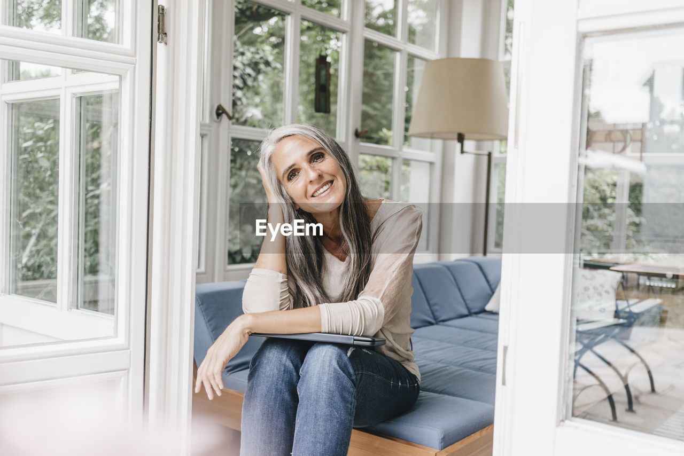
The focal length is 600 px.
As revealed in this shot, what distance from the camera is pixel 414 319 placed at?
315 centimetres

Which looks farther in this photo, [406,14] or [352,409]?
[406,14]

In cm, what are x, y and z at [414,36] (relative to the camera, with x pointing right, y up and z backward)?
(55, 144, -450)

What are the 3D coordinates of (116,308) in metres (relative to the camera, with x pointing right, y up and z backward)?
(-0.62, -0.22, -1.65)

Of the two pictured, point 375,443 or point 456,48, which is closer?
point 375,443

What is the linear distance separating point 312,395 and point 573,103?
890mm

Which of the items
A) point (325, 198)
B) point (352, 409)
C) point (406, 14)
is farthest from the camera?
point (406, 14)

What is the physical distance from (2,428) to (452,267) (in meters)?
2.71

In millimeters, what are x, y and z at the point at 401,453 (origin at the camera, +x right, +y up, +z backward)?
(169, -641, -1697)

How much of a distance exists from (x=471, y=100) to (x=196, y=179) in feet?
7.63

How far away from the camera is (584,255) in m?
1.02

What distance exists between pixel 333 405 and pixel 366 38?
119 inches

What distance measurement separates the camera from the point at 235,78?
10.2 feet

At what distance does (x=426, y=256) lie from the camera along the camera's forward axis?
4805mm

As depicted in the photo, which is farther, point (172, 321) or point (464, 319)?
point (464, 319)

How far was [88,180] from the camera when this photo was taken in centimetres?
161

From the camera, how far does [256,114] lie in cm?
323

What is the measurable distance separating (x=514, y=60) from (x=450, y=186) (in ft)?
12.7

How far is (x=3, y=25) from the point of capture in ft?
4.69

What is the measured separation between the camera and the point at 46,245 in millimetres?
1568

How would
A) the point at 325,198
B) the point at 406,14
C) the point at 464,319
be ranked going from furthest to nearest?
1. the point at 406,14
2. the point at 464,319
3. the point at 325,198

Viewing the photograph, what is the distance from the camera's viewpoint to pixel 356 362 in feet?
5.08

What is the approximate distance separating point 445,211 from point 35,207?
374 centimetres
